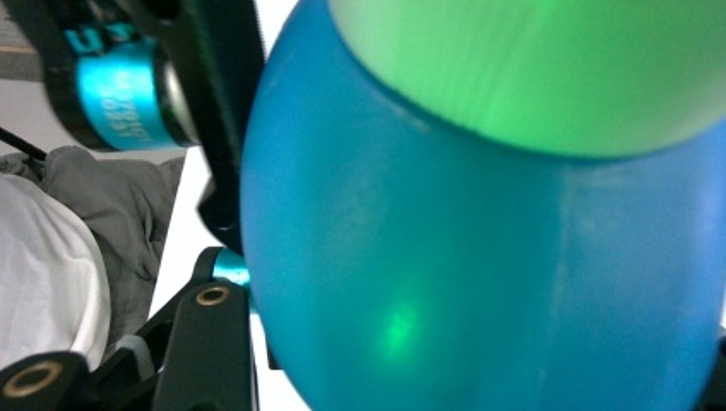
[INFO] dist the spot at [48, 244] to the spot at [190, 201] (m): 0.126
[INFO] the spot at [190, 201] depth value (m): 0.368
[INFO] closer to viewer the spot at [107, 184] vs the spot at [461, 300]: spot at [461, 300]
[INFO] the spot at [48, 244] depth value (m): 0.335
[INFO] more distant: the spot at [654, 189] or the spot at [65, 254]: spot at [65, 254]
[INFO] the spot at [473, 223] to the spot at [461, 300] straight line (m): 0.010
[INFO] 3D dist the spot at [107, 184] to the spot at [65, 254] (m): 0.077
